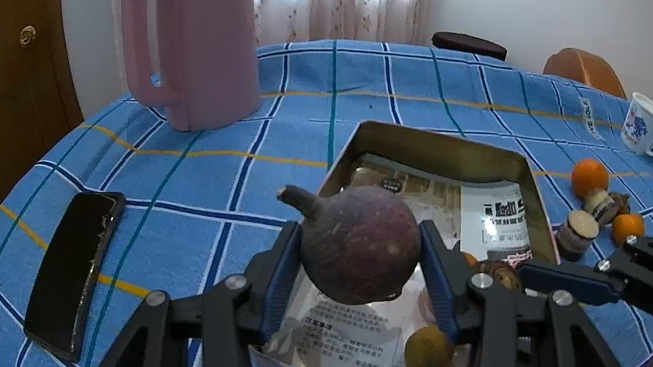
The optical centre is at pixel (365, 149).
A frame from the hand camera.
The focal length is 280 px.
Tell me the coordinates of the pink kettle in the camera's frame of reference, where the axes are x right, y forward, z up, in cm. (-16.6, 27.3, 9.0)
